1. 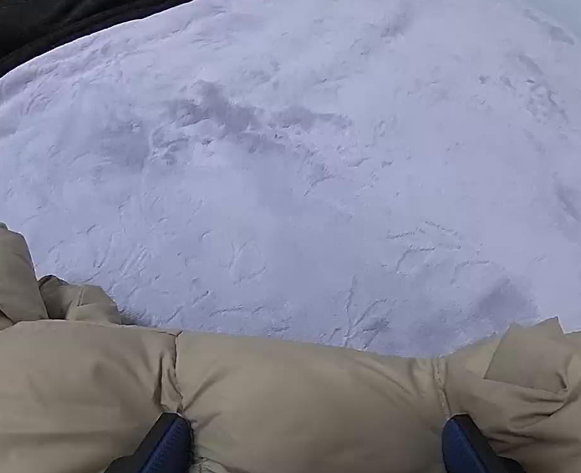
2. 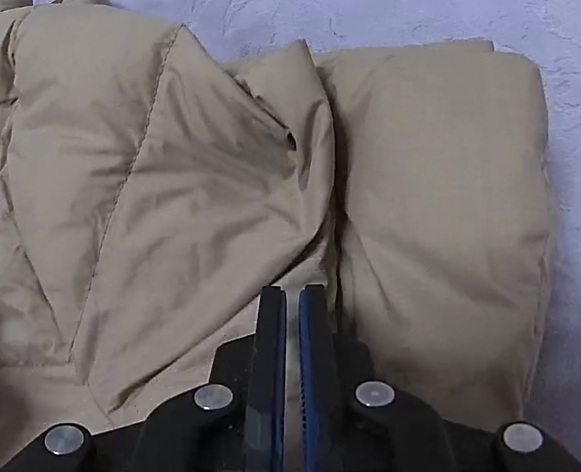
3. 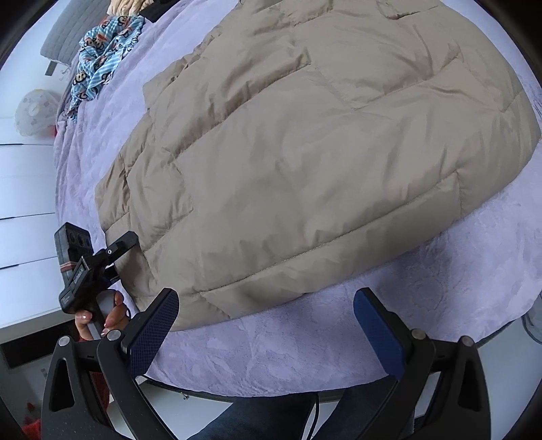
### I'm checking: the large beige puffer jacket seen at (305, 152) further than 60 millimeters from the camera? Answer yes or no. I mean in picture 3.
Yes.

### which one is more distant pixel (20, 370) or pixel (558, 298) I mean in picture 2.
Pixel (558, 298) is the farther one.

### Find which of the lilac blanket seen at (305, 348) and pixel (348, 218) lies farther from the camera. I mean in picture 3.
The lilac blanket seen at (305, 348), I'd say.

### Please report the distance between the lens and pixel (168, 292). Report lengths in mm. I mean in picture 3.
Looks like 103 millimeters.

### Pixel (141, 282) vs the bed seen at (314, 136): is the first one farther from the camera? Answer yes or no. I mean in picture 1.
No.

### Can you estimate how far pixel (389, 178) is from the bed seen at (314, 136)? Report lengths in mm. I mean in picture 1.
Roughly 56 millimeters.

